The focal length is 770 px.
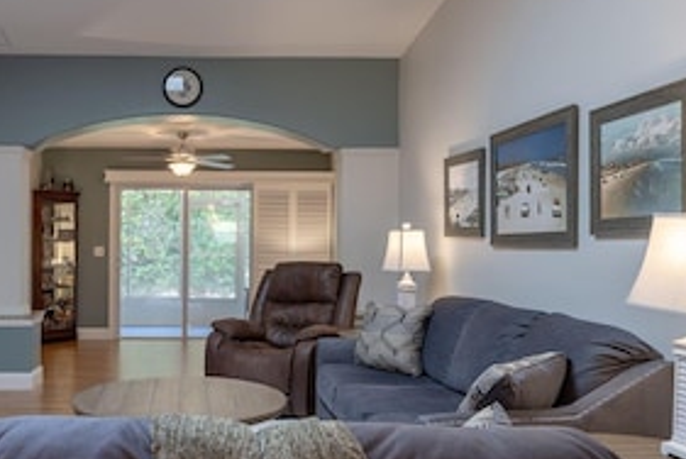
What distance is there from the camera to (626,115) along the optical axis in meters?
2.97

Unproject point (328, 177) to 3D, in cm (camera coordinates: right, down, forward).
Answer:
(-18, -62, 951)

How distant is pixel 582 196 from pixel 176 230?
693 centimetres

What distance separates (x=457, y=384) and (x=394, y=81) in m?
3.61

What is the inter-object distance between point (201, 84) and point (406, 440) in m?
5.55

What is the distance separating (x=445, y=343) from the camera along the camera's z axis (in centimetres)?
392

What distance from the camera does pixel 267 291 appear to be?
5730 millimetres

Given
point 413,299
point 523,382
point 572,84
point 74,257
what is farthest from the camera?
point 74,257

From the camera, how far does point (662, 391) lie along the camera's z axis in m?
2.44

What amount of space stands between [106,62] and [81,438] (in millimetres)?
5656

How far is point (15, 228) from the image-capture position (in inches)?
246

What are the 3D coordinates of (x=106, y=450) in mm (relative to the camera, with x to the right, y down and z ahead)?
(-359, 337, 1144)

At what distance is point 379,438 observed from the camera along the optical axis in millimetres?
1200

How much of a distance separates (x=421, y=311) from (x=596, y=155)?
1.49 meters

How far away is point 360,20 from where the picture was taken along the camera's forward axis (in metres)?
5.72

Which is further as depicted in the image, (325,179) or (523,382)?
(325,179)

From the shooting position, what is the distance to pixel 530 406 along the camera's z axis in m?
2.50

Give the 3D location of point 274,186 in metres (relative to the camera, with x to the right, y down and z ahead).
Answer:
(-0.83, -0.50, 9.47)

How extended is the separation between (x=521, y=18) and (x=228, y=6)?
85.5 inches

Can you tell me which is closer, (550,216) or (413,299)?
(550,216)

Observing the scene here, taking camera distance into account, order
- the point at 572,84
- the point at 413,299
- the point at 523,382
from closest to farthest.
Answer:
the point at 523,382, the point at 572,84, the point at 413,299

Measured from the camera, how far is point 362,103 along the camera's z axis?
6.58 m

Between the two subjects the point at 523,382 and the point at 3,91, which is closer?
the point at 523,382
